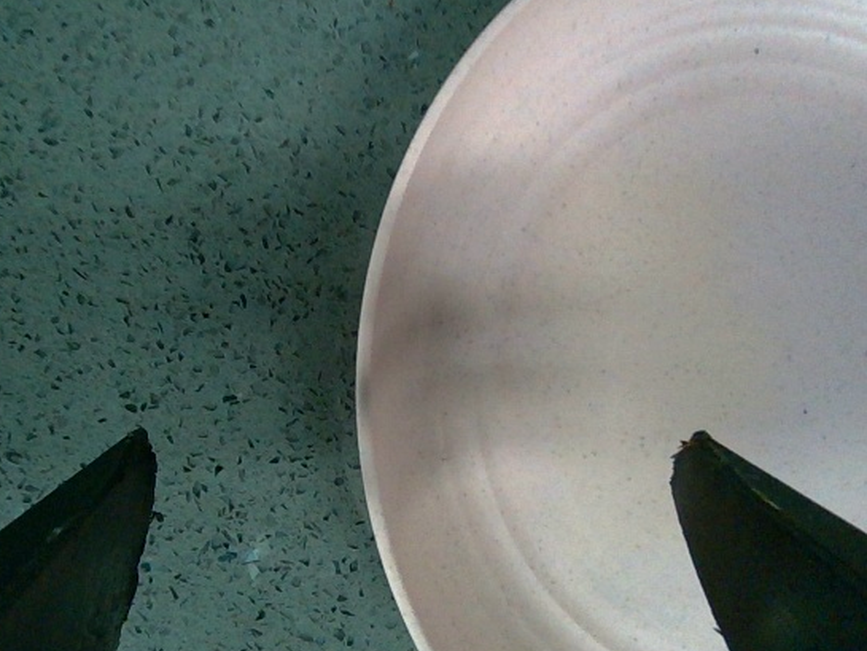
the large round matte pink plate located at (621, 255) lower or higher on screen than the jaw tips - higher
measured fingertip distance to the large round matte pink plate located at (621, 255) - 8.7 cm
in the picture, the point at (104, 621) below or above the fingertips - below
